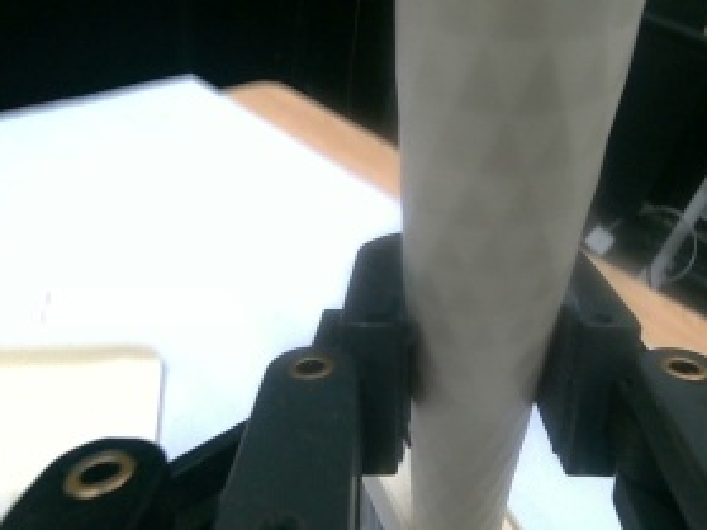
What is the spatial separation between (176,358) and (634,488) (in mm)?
245

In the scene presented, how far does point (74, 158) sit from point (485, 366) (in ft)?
1.287

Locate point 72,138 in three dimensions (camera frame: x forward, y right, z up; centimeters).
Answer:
(42.1, -20.0, 9.1)

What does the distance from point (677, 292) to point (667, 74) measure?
61.5cm

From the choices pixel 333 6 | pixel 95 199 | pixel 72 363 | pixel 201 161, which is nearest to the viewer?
pixel 72 363

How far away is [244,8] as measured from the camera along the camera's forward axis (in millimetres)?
1314

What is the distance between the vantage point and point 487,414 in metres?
0.087

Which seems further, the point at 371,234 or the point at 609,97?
the point at 371,234

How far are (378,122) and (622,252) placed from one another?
2.669ft

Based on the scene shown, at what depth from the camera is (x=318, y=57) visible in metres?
1.382

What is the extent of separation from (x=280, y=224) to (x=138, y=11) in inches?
39.25

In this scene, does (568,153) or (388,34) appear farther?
(388,34)

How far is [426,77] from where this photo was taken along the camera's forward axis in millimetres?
60

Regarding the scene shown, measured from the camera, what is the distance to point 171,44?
1252 millimetres

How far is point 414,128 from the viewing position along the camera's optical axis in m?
0.065

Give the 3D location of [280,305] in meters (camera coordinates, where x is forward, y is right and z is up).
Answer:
(0.320, -0.041, -0.023)

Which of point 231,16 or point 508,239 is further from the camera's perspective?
point 231,16

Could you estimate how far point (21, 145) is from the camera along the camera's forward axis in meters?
0.403

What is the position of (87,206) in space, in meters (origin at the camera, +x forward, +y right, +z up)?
(0.363, -0.163, 0.036)

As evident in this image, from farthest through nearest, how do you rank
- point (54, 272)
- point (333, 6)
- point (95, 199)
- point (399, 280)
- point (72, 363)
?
point (333, 6), point (95, 199), point (54, 272), point (72, 363), point (399, 280)

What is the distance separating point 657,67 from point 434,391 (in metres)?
1.639

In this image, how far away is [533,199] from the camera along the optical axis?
6.3 centimetres

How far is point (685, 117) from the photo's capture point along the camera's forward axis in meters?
1.361
